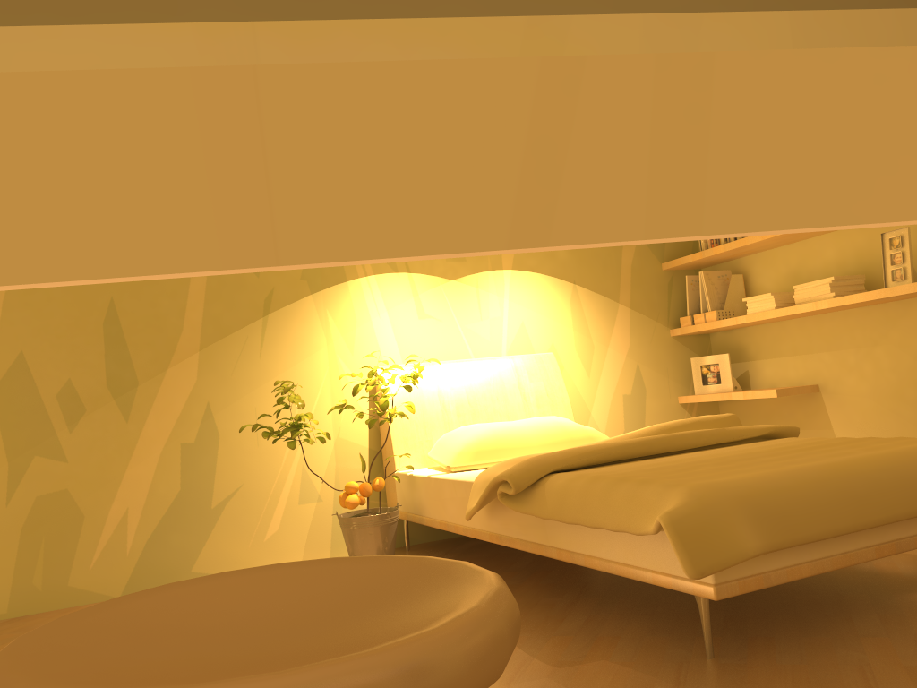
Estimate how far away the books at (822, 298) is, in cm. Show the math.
Edges: (796, 305), (841, 296)
Actual size ≈ 22.6 cm
Apparent size = √((841 − 796)² + (305 − 296)²) = 46 px
Focal length ≈ 790 px
Depth = focal length × actual size ÷ apparent size = 790 × 22.6 ÷ 46 = 388.1 cm
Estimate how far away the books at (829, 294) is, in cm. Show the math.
Edges: (794, 299), (864, 286)
Actual size ≈ 34.8 cm
Apparent size = √((864 − 794)² + (299 − 286)²) = 71 px
Depth = focal length × actual size ÷ apparent size = 790 × 34.8 ÷ 71 = 387.2 cm
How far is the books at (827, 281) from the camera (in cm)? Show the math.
Edges: (793, 285), (865, 279)
Actual size ≈ 35.3 cm
Apparent size = √((865 − 793)² + (285 − 279)²) = 72 px
Depth = focal length × actual size ÷ apparent size = 790 × 35.3 ÷ 72 = 387.3 cm
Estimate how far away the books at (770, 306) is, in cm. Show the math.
Edges: (746, 308), (794, 302)
Actual size ≈ 25.1 cm
Apparent size = √((794 − 746)² + (308 − 302)²) = 48 px
Depth = focal length × actual size ÷ apparent size = 790 × 25.1 ÷ 48 = 413.1 cm
